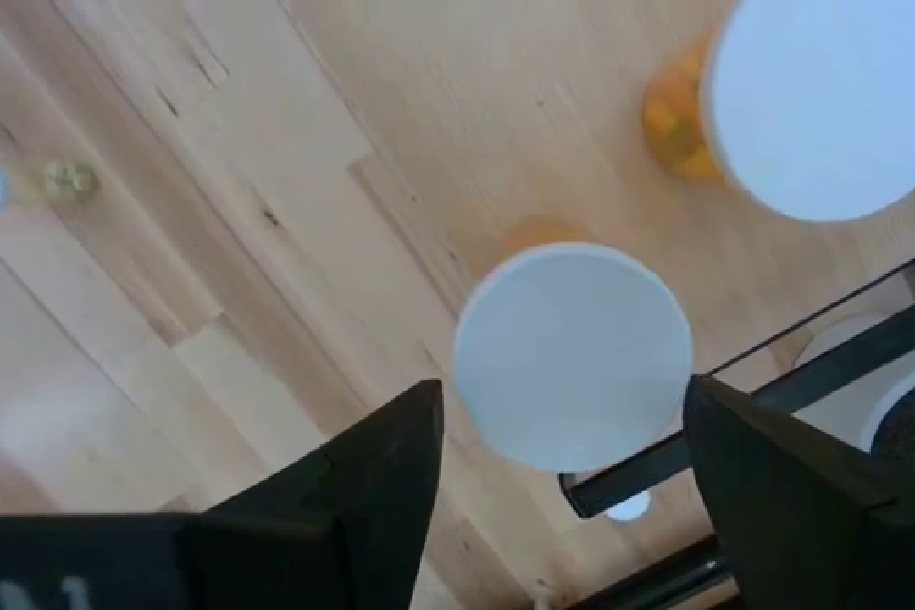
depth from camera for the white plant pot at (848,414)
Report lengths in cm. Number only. 27
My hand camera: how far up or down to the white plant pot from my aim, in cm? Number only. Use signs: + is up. -9
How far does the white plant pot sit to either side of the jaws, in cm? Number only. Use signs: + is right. 16
